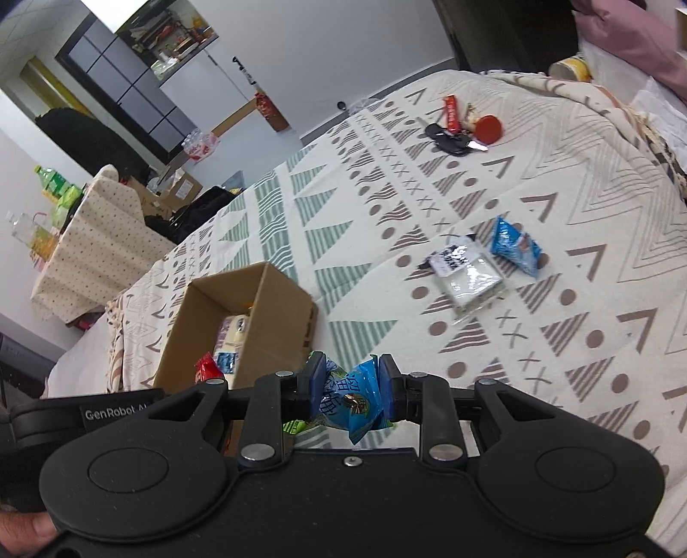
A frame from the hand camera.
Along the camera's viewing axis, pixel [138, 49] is 183.6 cm out.
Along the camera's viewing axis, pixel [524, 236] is 26.3 cm out.
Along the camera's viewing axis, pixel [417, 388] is 9.7 cm out.
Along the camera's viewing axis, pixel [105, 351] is 65.7 cm out.
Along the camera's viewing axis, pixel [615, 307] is 21.2 cm out.
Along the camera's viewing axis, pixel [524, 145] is 34.0 cm out.
